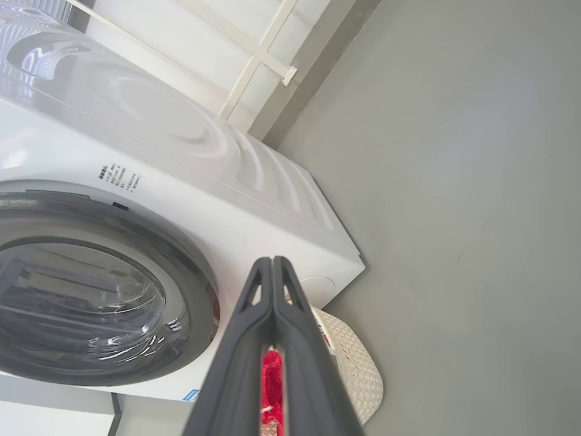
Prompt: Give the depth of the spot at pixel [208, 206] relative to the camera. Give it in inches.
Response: Approximately 15.7 in

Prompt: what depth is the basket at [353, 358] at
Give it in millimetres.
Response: Approximately 430 mm

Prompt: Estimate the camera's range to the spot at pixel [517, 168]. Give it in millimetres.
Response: Approximately 436 mm

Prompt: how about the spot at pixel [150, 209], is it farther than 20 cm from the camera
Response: Yes

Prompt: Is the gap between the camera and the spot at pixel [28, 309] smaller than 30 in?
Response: Yes

